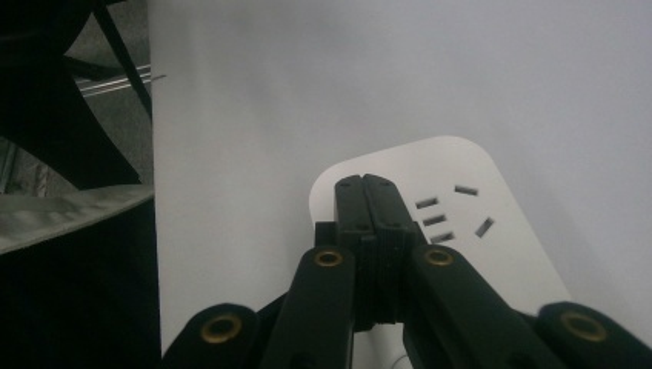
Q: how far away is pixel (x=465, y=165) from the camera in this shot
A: about 0.118m
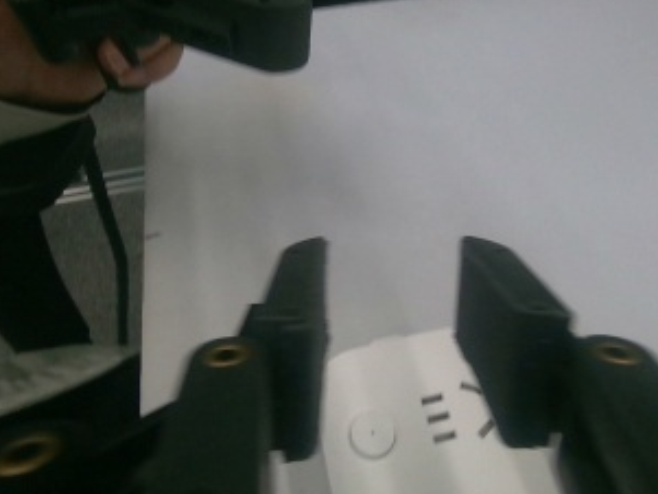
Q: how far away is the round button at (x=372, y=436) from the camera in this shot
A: about 0.152m
